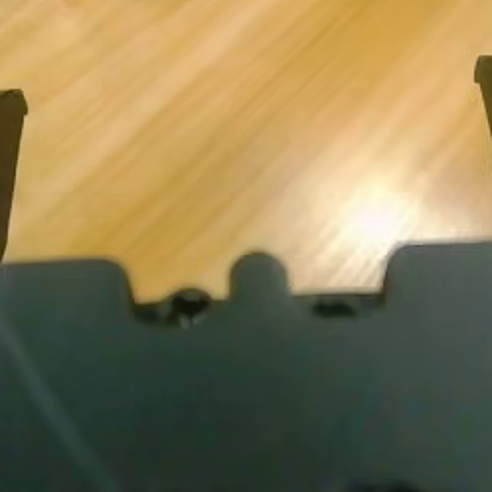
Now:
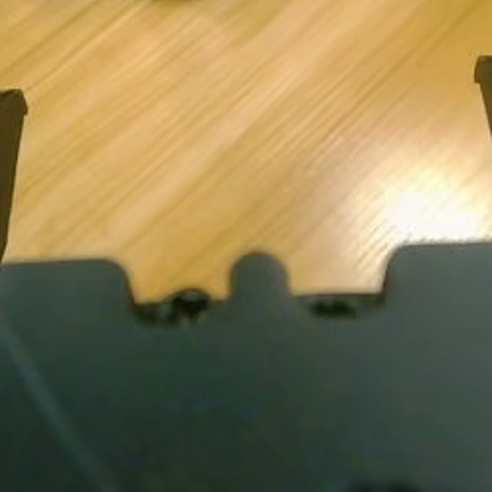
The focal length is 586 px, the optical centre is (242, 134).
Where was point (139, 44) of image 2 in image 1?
[58, 21]
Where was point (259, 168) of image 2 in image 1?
[181, 138]
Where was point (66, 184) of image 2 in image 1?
out of view
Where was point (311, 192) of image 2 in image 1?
[233, 159]
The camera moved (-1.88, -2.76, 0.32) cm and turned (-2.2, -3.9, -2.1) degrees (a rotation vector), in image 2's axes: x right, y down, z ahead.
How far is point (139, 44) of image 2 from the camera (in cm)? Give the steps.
Same point in image 1: (58, 21)
Lens distortion: small
Without the rotation = (58, 21) rotated by (2.2, 3.9, 2.1) degrees = (104, -6)
Shift in y = -6 - 44 = -50 px
Pixels from centre = -6 - 134 = -140 px
Depth = (focal length * move down - pixels from centre * move ahead) / shift = (586 * (-2.76) - (-140) * 0.32) / (-50) = (-1617.36 - (-44.8)) / (-50) = -1572.56 / (-50) = 31.5 cm
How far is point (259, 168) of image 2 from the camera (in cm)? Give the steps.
Same point in image 1: (181, 138)
Lens distortion: small
Without the rotation = (181, 138) rotated by (2.2, 3.9, 2.1) degrees = (221, 114)
Shift in y = 114 - 168 = -54 px
Pixels from centre = 114 - 134 = -20 px
Depth = (focal length * move down - pixels from centre * move ahead) / shift = (586 * (-2.76) - (-20) * 0.32) / (-54) = (-1617.36 - (-6.4)) / (-54) = -1610.96 / (-54) = 29.8 cm
